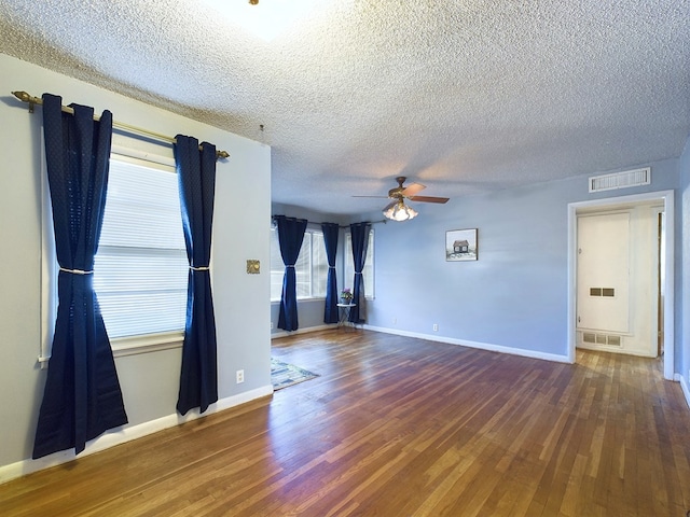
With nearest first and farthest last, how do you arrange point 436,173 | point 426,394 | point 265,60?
point 265,60
point 426,394
point 436,173

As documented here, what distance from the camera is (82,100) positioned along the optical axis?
2.15m

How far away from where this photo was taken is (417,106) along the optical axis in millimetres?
2398

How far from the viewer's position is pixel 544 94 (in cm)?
223

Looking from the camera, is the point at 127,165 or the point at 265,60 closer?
the point at 265,60

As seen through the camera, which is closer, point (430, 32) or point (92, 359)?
point (430, 32)

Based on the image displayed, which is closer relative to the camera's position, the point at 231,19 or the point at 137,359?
the point at 231,19

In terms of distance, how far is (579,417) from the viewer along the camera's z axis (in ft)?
8.89

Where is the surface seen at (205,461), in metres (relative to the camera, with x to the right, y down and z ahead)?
(-0.94, 1.37, 2.08)

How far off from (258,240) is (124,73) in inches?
62.7

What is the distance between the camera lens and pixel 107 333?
2.20 meters

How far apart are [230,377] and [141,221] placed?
61.6 inches

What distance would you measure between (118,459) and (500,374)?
3.86 metres

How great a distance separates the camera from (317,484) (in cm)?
186

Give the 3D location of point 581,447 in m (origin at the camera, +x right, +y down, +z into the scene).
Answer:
(1.72, 1.38, 2.24)

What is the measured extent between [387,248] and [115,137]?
16.1 feet

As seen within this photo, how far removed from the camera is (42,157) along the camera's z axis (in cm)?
200

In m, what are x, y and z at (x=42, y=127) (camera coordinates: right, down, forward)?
(-1.95, -0.84, 1.99)

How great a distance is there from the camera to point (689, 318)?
300 cm

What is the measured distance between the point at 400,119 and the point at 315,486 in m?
2.73

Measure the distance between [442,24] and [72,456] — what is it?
11.4 ft

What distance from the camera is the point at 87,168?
2.06m

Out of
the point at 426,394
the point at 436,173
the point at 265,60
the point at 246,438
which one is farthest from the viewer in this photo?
the point at 436,173
